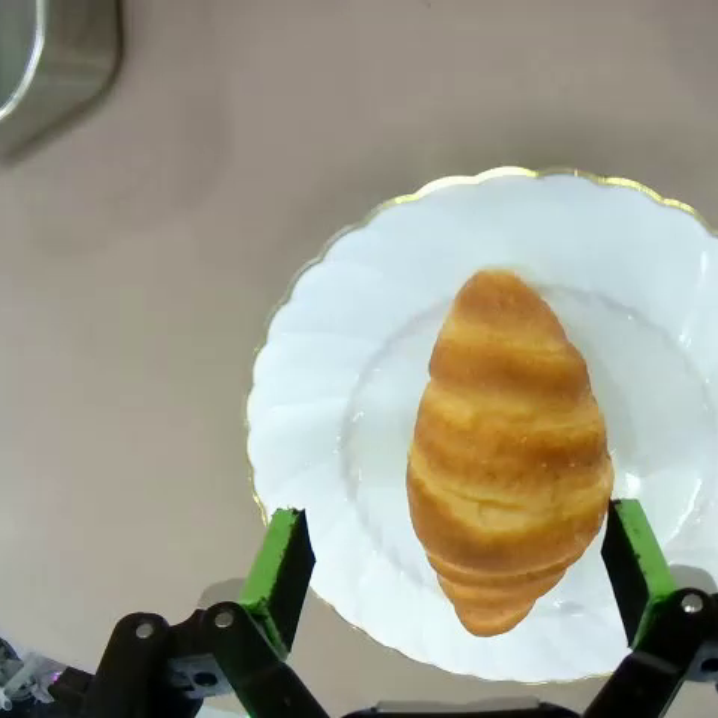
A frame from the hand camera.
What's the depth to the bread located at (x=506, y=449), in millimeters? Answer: 153 mm.
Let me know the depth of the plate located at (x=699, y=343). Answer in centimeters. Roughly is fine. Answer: 16 cm.
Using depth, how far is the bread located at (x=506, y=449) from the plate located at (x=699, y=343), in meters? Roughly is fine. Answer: 0.08 m.
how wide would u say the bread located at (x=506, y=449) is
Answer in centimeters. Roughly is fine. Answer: 6 cm.
